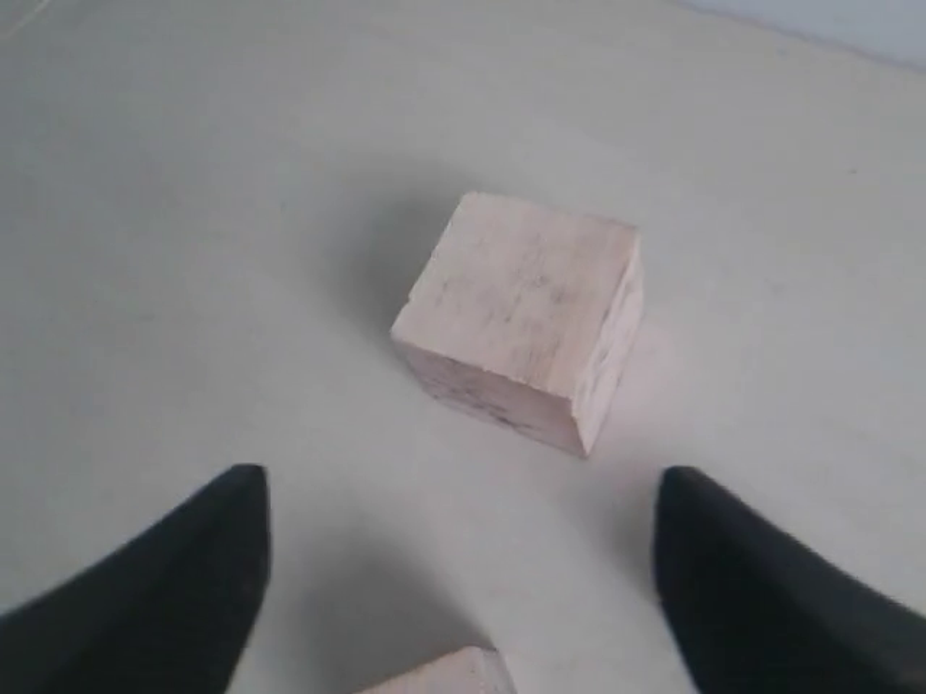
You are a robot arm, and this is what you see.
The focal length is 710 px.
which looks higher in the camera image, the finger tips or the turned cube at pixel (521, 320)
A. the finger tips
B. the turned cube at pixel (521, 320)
B

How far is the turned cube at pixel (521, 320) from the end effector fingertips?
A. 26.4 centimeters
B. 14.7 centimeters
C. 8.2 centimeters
B

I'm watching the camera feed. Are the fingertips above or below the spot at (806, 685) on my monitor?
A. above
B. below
A

